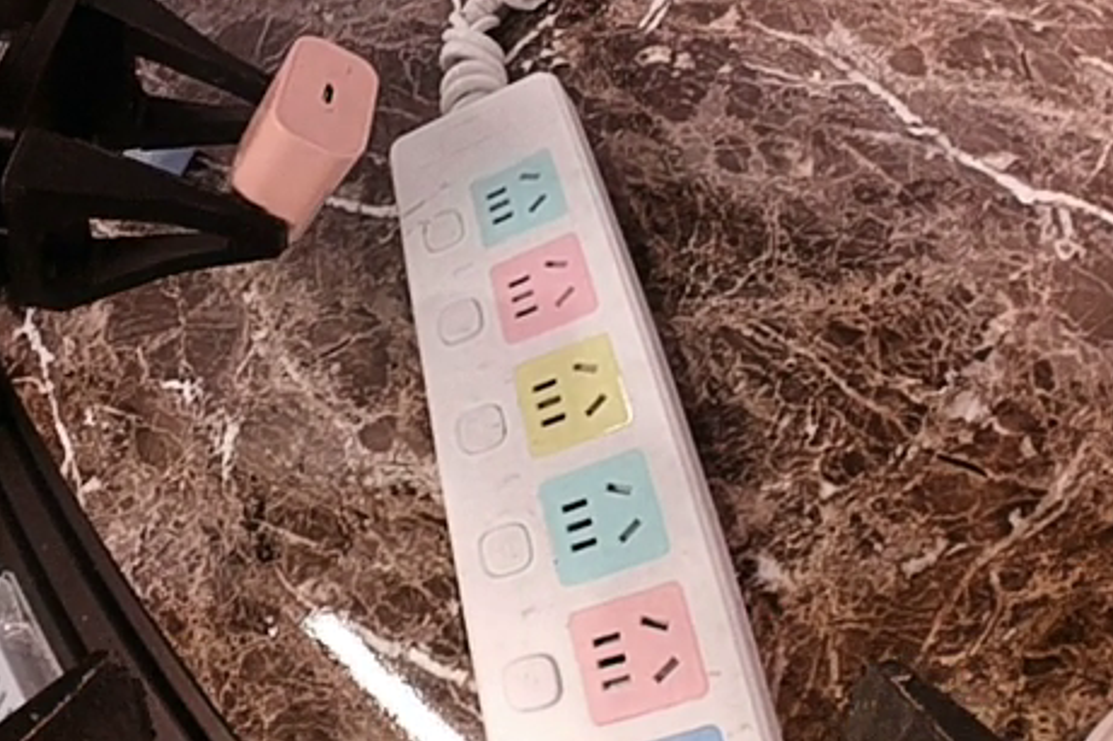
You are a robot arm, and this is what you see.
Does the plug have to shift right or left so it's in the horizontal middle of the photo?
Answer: right
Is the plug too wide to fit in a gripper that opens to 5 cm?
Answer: No
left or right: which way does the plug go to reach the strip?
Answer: right
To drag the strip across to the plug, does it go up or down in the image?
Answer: up
